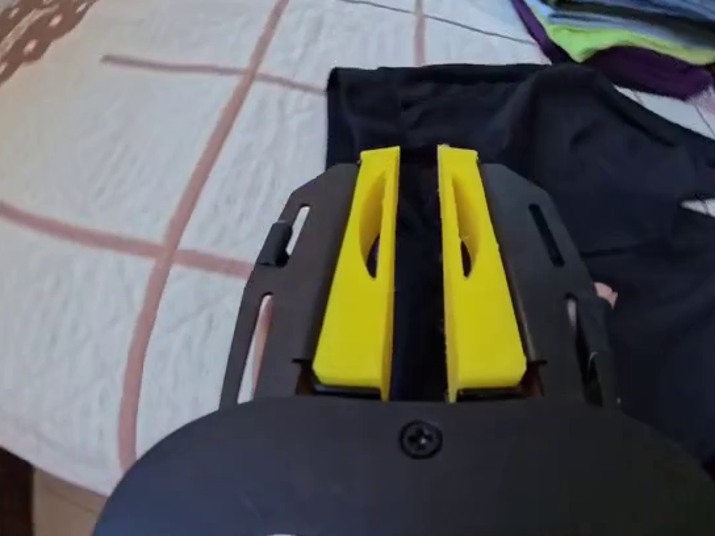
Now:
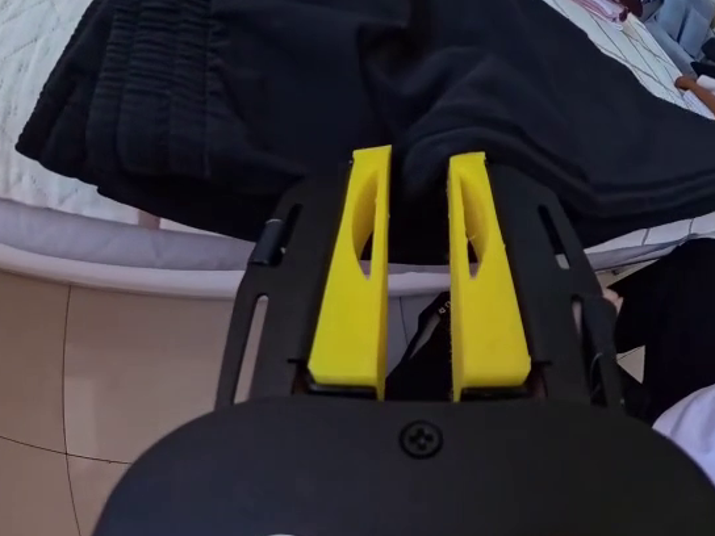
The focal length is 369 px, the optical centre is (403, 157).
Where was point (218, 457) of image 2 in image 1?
on the gripper
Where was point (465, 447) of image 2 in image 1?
on the gripper
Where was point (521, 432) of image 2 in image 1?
on the gripper
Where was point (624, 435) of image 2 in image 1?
on the gripper
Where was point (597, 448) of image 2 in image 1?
on the gripper
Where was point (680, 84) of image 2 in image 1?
out of view
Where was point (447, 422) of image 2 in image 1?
on the gripper
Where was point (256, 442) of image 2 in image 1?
on the gripper
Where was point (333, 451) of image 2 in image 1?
on the gripper
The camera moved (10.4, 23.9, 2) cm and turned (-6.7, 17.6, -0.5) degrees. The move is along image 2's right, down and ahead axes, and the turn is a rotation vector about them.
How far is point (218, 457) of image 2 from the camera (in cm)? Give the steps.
Same point in image 1: it moves with the camera, so can't triangulate
Estimated depth ~ 4.2 cm
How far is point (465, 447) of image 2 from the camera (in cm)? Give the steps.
Same point in image 1: it moves with the camera, so can't triangulate
Estimated depth ~ 4.5 cm
